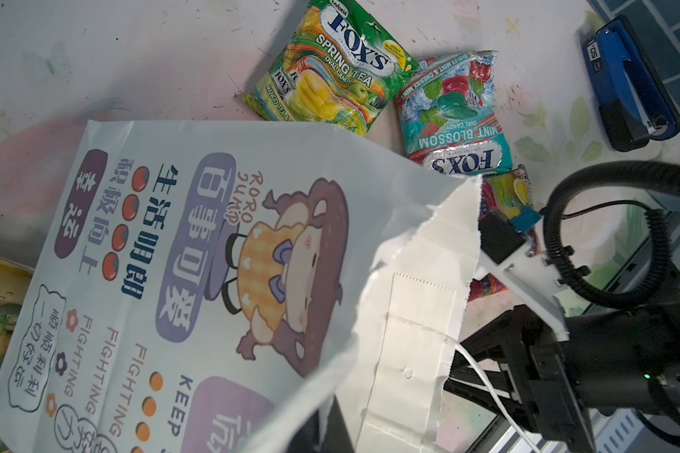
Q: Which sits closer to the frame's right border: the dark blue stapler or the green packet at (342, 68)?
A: the dark blue stapler
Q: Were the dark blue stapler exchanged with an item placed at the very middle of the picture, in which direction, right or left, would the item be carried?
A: right
